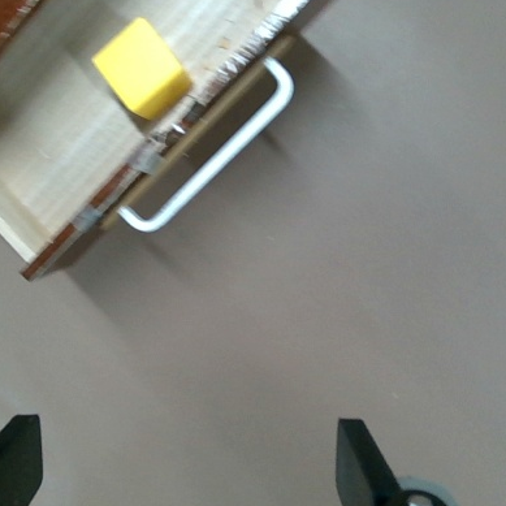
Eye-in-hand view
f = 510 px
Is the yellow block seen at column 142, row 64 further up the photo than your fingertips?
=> Yes.
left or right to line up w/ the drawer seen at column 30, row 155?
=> Left.
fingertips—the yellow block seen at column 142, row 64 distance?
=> ~0.287 metres.
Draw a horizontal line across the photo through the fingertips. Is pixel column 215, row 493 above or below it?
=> Below.
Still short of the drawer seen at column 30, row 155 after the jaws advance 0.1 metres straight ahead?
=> Yes.
